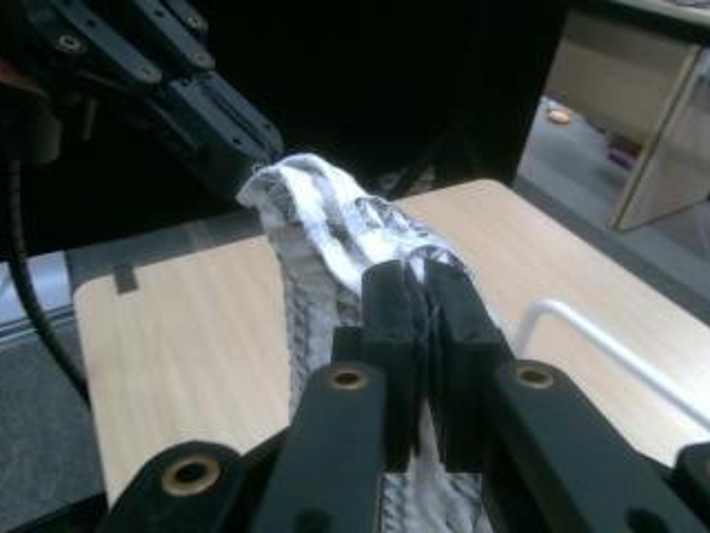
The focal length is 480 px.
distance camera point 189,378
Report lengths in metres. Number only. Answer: 0.434
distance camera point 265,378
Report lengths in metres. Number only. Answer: 0.438
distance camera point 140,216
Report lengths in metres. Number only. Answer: 1.422
